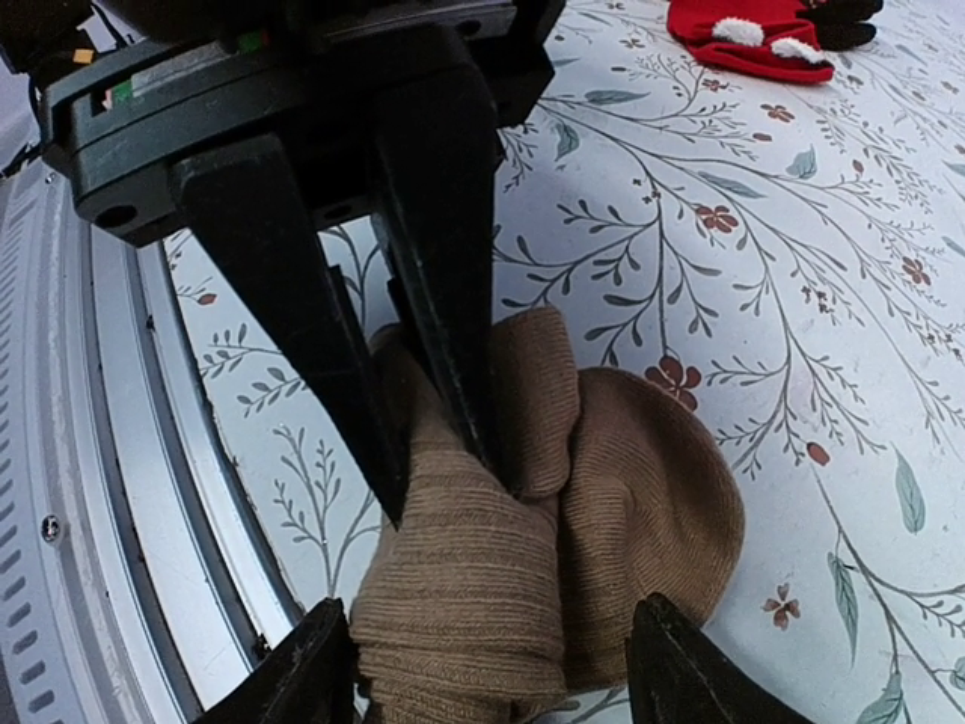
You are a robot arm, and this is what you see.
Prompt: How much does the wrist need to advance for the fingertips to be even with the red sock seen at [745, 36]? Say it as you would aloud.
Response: Seven inches.

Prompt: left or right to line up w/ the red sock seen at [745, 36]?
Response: Right.

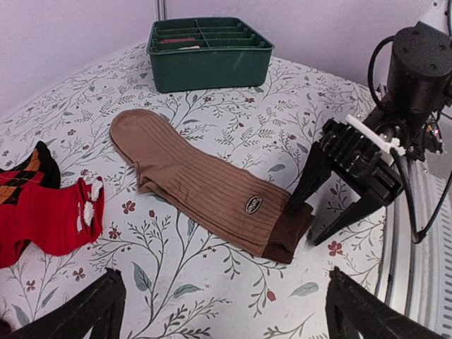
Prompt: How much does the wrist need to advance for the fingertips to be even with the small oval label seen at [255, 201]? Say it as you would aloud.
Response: Six inches.

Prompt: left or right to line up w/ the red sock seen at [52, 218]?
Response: Left.

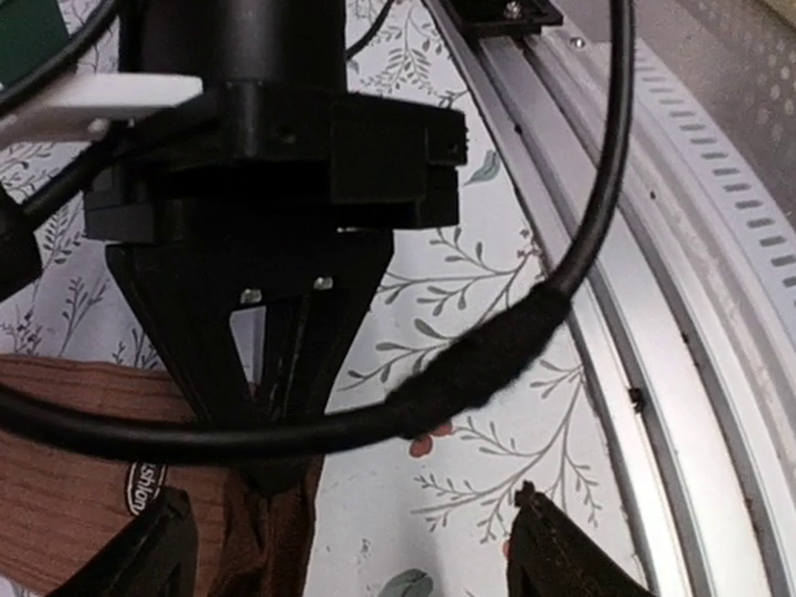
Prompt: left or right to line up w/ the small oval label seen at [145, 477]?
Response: Left.

